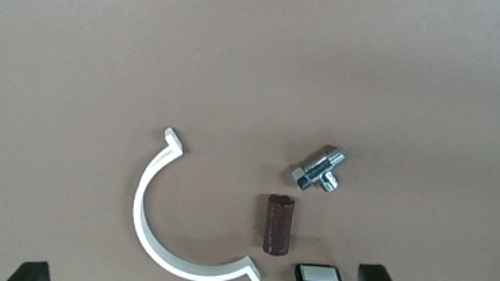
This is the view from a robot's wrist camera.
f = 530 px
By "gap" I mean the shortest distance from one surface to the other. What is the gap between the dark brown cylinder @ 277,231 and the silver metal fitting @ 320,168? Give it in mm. 18 mm.
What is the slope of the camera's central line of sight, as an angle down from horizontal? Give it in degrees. 73 deg.
